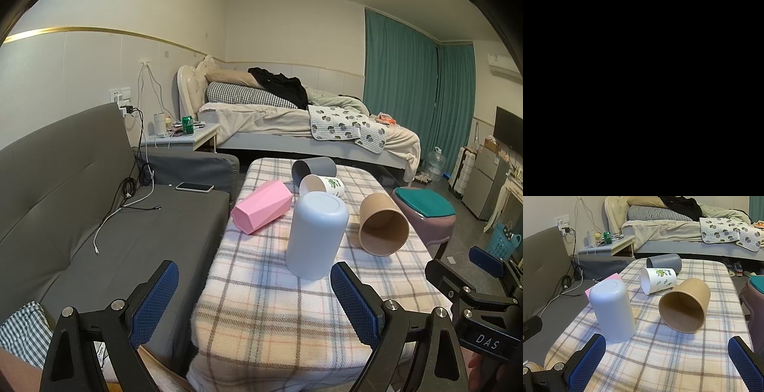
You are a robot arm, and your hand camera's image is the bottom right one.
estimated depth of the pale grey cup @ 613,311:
233 millimeters
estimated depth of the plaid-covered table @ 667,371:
201 millimeters
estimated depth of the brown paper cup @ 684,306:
321 millimeters
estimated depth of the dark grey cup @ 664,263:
439 millimeters
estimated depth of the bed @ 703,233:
1293 millimeters
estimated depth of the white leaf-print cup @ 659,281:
365 millimeters
